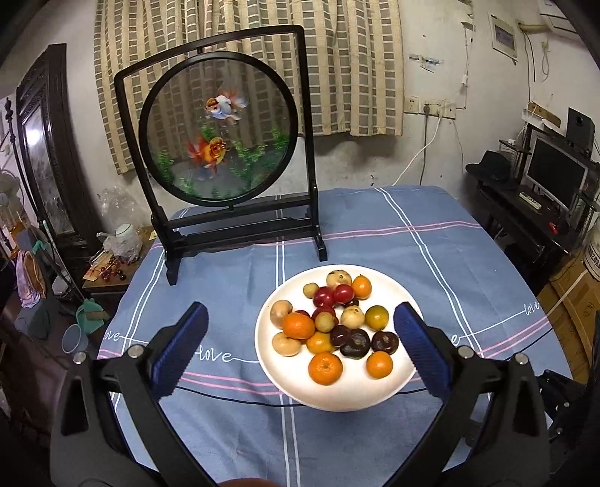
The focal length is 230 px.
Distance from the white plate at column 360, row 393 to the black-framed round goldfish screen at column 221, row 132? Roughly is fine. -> roughly 19in
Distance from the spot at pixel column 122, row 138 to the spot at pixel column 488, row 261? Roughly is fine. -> roughly 61in
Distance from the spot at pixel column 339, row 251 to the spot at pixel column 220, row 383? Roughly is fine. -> roughly 14in
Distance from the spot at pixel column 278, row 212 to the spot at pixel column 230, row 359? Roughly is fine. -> roughly 16in
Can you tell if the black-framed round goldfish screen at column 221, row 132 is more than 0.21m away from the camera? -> yes
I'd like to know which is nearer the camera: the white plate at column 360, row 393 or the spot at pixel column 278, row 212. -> the white plate at column 360, row 393
